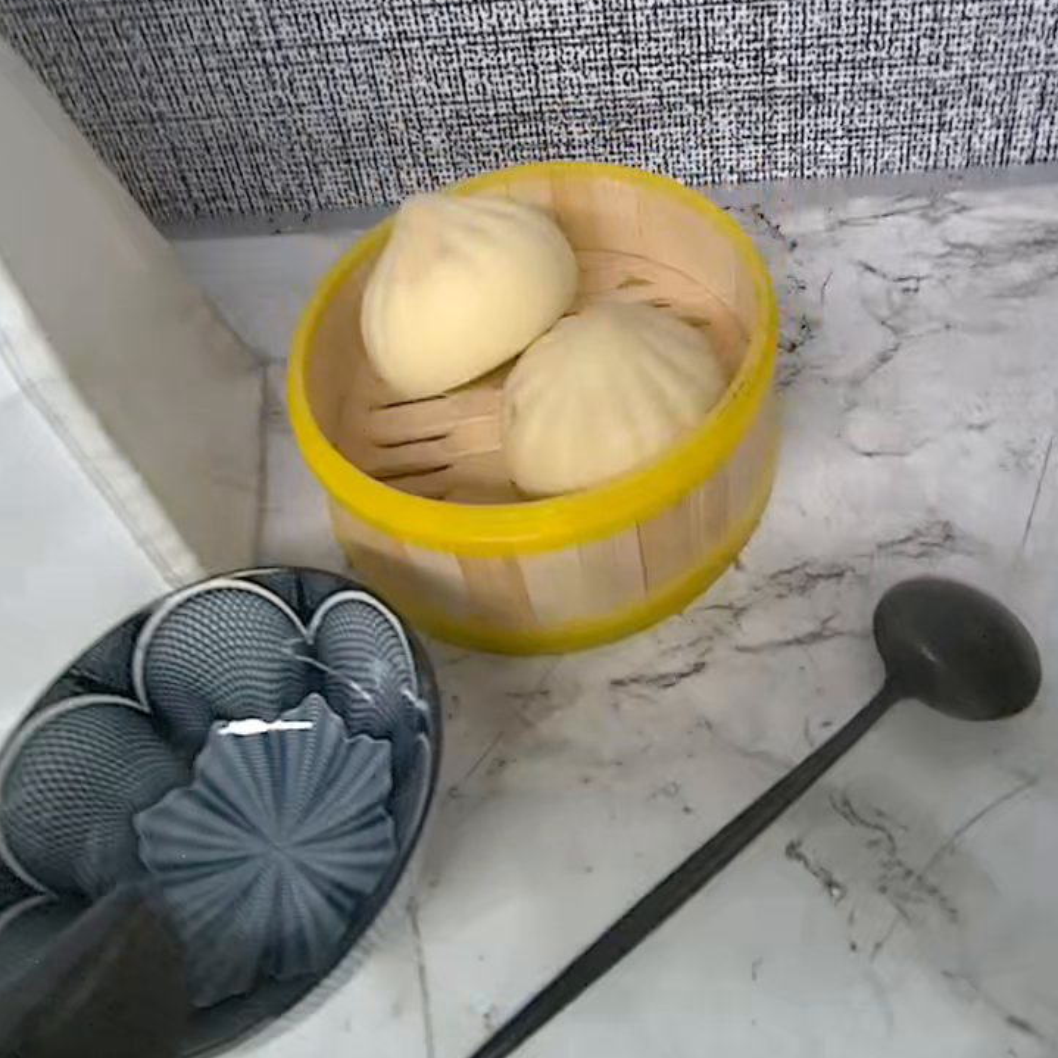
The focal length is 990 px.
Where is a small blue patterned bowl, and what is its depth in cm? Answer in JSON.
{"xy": [268, 667], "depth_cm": 28.4}
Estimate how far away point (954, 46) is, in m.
0.411
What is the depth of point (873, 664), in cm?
30.9
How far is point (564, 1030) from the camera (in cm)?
25.1
